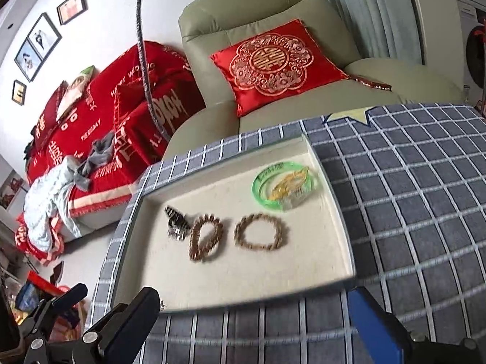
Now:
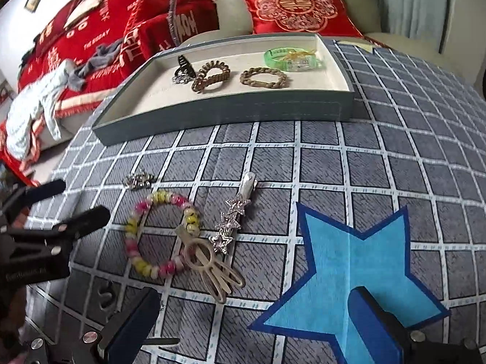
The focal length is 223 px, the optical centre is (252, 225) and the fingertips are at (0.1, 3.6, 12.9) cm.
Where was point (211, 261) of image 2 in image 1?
out of view
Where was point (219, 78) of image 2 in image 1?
[213, 240]
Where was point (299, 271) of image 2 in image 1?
out of view
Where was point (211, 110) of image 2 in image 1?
[218, 307]
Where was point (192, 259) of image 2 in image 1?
out of view
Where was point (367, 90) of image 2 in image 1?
[372, 214]
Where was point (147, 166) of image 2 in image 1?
[175, 357]
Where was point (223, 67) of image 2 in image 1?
[214, 221]
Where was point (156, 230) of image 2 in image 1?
out of view
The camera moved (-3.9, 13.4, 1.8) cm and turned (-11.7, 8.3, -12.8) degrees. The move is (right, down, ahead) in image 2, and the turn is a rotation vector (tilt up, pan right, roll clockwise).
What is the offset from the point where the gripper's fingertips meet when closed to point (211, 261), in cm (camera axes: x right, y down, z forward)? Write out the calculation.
Match in image 1: out of view, so can't triangulate
Depth by eye ≈ 13.6 cm
Right of the camera = (x − centre x) × depth / focal length = (211 − 252) × 13.6 / 223 = -2.5 cm
Down from the camera = (y − centre y) × depth / focal length = (261 − 225) × 13.6 / 223 = 2.2 cm
Offset = (right, down, depth) − fingertips = (-2.5, 2.2, 13.6) − (0.1, 3.6, 12.9) = (-2.6, -1.4, 0.7) cm
If I closed now, would that point be between the fingertips? maybe
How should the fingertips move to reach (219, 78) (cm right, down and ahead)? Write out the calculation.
Match in image 1: (213, 240)
Lens distortion: too large to triangulate
Depth by eye ≈ 23.1 cm
Right of the camera ≈ -4.1 cm
Down from the camera ≈ -18.3 cm
Offset = (right, down, depth) − fingertips = (-4.1, -18.3, 23.1) − (0.1, 3.6, 12.9) = (-4.2, -21.9, 10.2) cm
If I closed now, would that point be between the fingertips? no
